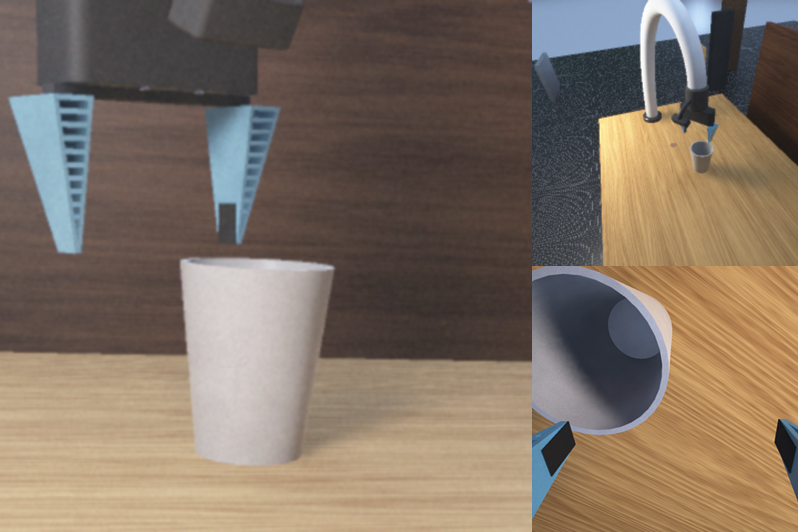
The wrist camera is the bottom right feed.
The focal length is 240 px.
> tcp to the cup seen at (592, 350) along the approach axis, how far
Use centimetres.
7.1 cm.
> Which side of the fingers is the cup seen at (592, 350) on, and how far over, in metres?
Left 0.062 m.
